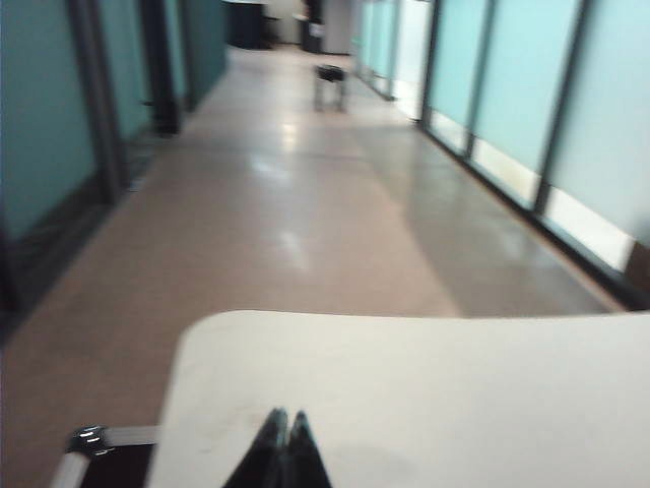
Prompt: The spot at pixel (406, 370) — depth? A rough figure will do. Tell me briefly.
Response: It's 0.4 m away.

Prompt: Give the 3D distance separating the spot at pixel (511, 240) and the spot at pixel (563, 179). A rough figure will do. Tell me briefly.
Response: Around 0.4 m.

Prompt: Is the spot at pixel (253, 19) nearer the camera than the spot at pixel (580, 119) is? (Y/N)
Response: N

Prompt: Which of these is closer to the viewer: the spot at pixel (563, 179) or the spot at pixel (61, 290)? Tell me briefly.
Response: The spot at pixel (61, 290) is nearer the lens.

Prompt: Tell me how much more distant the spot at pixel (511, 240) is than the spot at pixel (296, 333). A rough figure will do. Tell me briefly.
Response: 2.0 m.

